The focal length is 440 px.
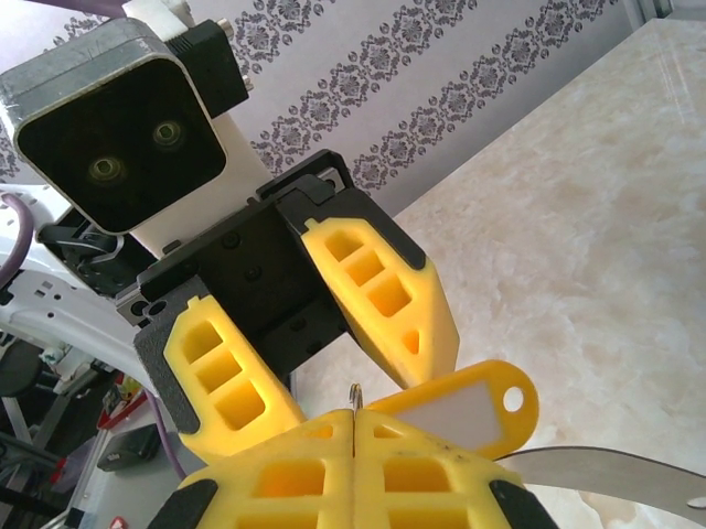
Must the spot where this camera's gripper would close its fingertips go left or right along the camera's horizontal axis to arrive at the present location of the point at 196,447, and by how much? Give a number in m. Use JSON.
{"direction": "left", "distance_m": 0.038}

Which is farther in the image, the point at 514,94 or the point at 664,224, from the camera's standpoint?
the point at 514,94

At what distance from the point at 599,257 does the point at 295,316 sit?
0.369 m

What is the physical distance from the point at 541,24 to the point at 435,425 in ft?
2.429

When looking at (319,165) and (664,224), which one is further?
(664,224)

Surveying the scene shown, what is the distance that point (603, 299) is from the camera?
39.3 centimetres

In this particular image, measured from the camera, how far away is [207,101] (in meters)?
0.124

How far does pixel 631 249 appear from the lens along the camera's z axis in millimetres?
407

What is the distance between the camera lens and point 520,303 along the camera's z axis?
17.72 inches

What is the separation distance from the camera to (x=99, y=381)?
1.286 metres

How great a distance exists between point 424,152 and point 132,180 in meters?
0.670

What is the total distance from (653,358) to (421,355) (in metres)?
0.316

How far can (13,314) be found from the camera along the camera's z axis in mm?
395

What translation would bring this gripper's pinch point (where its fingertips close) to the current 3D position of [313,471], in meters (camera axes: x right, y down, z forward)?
(-0.007, -0.002, -0.022)

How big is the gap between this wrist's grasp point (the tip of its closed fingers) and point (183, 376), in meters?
0.050

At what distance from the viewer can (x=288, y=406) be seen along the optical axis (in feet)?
0.352

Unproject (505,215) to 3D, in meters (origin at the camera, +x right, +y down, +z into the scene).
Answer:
(0.196, -0.069, 0.556)

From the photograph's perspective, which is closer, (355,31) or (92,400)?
(355,31)

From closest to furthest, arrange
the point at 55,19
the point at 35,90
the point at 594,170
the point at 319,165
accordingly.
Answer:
the point at 35,90, the point at 319,165, the point at 594,170, the point at 55,19

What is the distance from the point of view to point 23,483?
2838mm

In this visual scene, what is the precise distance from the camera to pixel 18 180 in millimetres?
614

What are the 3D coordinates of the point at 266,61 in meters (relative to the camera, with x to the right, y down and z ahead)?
(-0.127, -0.304, 0.630)

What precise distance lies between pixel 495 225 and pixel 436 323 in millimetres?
473

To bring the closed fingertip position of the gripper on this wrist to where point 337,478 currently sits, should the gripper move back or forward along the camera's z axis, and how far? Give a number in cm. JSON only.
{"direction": "back", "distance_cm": 2.8}

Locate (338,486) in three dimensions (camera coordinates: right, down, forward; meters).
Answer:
(-0.002, 0.032, 0.063)

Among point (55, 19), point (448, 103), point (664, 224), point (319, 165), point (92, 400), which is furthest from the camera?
point (92, 400)

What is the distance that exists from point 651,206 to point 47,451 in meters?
4.005
